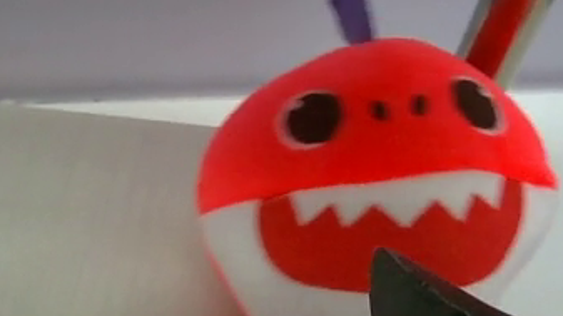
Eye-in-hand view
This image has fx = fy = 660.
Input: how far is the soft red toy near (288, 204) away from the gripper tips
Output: The fingertips are 6.5 cm from the soft red toy near (288, 204).
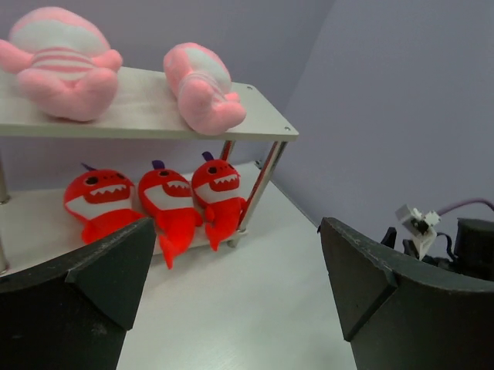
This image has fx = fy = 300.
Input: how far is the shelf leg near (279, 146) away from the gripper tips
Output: The fingertips are 44.1 cm from the shelf leg near (279, 146).
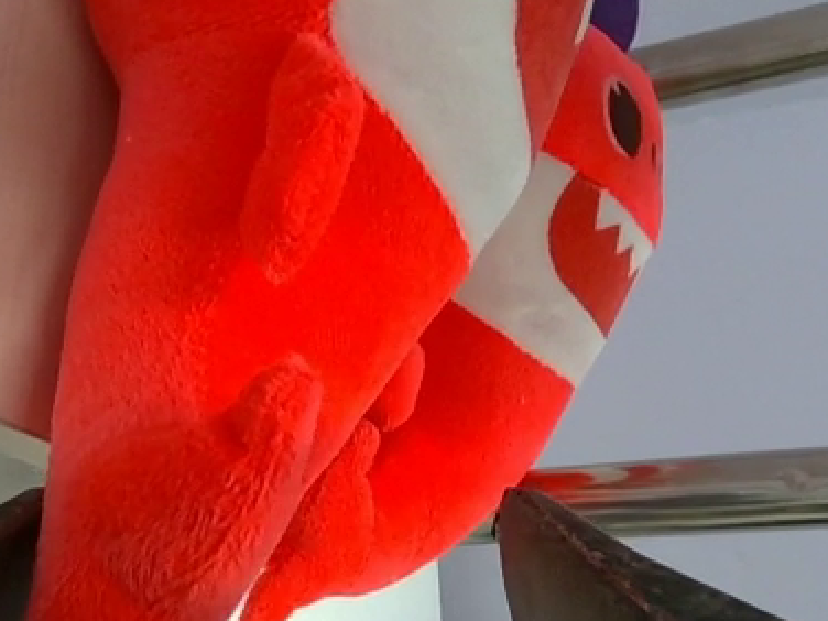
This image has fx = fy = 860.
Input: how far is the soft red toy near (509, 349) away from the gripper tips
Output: The fingertips are 12.1 cm from the soft red toy near (509, 349).
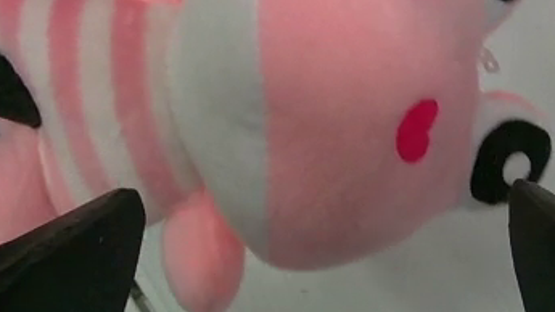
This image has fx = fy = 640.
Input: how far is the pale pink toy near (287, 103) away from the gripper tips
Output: The fingertips are 2.6 cm from the pale pink toy near (287, 103).
